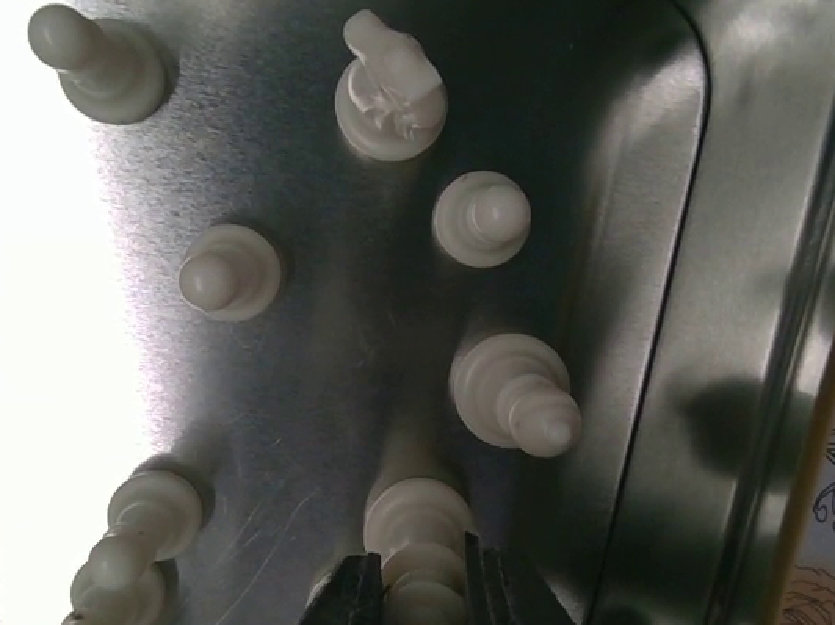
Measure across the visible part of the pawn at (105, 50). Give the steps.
Real span ≈ 1.4 cm
Edges: (65, 92), (130, 26)
Apparent span = √((130 − 65)² + (92 − 26)²) = 93 px
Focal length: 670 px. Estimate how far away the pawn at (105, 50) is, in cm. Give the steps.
Depth = focal length × real span / apparent span = 670 × 1.4 / 93 = 10.1 cm
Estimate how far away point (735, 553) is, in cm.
13.0
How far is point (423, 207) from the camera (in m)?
0.115
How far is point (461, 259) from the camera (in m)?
0.113
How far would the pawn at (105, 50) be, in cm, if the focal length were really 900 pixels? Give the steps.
Depth = focal length × real span / apparent span = 900 × 1.4 / 93 = 13.5 cm
